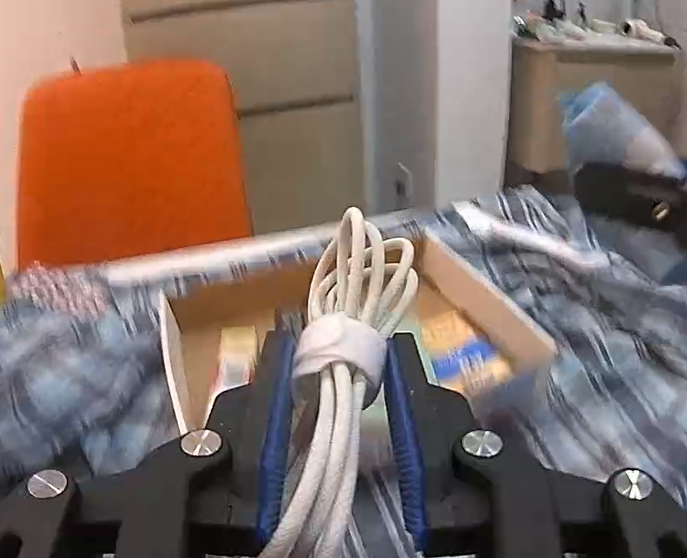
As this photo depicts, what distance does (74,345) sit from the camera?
0.351 meters

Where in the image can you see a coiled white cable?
(334, 408)

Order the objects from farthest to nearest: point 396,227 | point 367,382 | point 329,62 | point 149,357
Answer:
point 329,62 > point 396,227 > point 149,357 > point 367,382

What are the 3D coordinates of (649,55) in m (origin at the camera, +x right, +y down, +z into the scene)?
(1.070, -0.735, 1.400)

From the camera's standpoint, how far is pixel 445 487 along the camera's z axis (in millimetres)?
76

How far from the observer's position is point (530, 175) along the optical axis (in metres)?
1.899

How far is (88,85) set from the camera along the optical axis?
605mm

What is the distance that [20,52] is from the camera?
1.193 m

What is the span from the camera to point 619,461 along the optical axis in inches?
10.78

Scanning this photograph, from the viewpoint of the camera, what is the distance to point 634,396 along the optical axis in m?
0.319

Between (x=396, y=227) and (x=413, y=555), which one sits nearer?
(x=413, y=555)

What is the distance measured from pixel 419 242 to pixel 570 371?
17.9 cm

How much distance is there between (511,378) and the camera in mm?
303

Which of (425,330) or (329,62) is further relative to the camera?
(329,62)

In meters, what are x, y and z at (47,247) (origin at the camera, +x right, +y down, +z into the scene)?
(-0.440, -0.035, 0.666)

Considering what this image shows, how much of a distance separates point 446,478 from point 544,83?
1.489 meters

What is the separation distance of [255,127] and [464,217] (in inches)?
26.15

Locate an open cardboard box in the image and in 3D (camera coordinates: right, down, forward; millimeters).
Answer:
(500, 316), at (117, 30, 368)

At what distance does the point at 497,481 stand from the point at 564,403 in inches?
11.35
